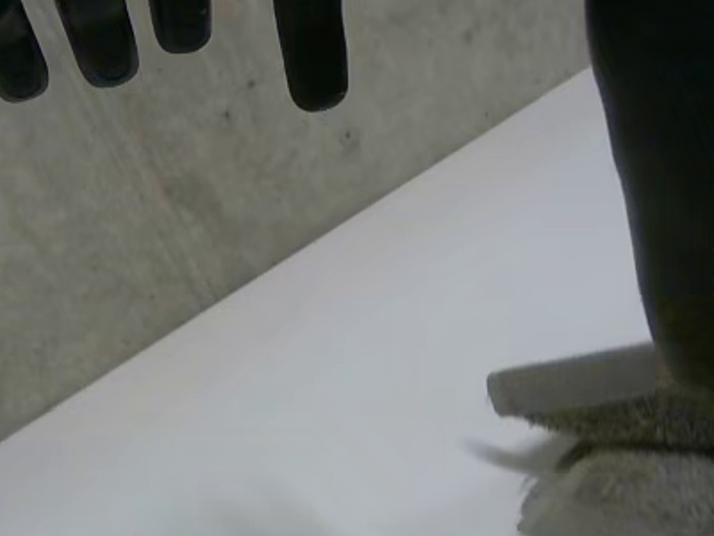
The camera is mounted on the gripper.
the spot at pixel 261,127 camera depth (mm): 680
the spot at pixel 336,184 camera range (mm): 732
the spot at pixel 616,249 z distance from camera (mm): 441
